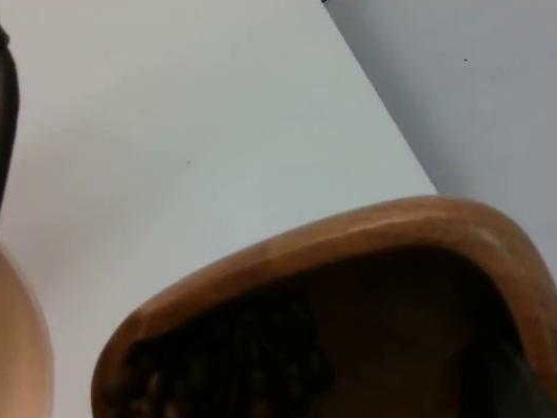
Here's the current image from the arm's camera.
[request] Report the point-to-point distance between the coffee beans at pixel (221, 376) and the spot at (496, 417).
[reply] Approx. 5.3 cm.
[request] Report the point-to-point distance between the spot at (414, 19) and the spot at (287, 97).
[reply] Approx. 14.6 cm.
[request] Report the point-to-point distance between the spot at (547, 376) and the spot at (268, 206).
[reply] Approx. 38.2 cm.
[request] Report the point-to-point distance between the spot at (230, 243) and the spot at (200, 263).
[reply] Approx. 3.0 cm.
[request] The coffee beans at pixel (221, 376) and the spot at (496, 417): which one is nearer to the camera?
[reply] The spot at (496, 417).
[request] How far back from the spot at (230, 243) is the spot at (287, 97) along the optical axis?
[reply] Approx. 7.2 cm.
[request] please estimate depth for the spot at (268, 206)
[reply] Approx. 48.4 cm.
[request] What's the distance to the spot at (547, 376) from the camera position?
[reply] Approx. 10.6 cm.
